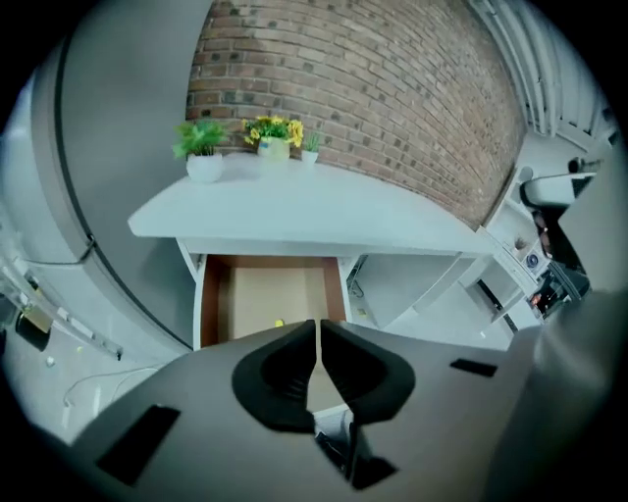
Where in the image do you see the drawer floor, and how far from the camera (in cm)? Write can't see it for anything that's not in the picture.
x=264, y=293, 33.6 cm
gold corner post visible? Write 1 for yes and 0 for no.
0
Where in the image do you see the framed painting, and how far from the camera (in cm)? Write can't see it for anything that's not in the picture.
can't see it
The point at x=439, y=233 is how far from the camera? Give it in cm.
The camera sees the point at x=439, y=233 at a depth of 30.6 cm.
